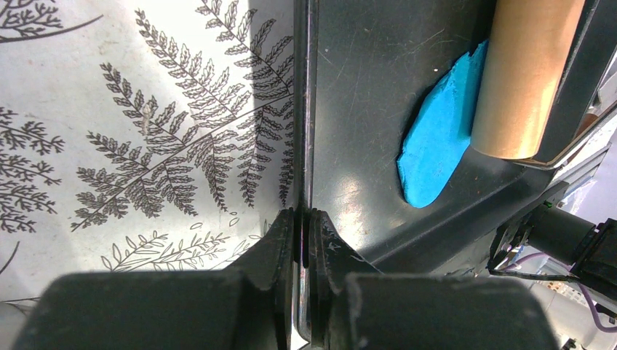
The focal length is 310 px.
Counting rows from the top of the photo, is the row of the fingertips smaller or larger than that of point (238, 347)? smaller
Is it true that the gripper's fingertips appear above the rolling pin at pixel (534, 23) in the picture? no
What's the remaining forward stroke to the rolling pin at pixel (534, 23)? ~87mm
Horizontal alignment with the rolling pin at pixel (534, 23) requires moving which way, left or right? right
